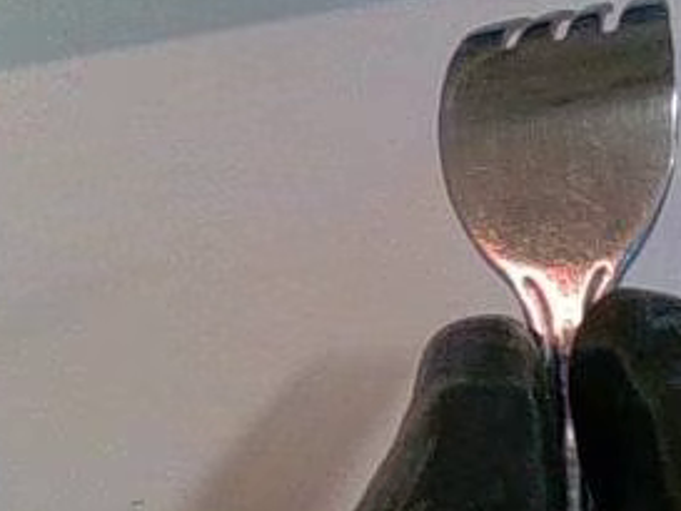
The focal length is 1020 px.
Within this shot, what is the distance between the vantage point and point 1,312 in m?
0.223

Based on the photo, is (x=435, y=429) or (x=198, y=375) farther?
(x=198, y=375)

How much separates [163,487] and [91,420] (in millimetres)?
25

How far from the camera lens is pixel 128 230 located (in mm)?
231

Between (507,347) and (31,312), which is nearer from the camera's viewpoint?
(507,347)

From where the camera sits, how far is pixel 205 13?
0.300 meters

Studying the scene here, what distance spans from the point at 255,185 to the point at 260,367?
5.6 centimetres

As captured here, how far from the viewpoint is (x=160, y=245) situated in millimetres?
223

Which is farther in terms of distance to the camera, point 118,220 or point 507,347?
point 118,220

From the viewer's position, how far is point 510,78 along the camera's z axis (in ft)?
0.410

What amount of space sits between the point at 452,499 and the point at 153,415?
124 mm

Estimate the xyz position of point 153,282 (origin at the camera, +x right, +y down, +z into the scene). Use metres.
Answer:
(-0.037, 0.006, 0.214)

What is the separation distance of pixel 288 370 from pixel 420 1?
0.410 feet

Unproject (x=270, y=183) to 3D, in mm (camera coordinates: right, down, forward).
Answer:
(-15, -16, 227)

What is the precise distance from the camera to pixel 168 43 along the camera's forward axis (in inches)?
11.48

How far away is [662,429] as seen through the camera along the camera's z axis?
7.0 centimetres

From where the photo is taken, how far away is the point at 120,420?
0.612 feet
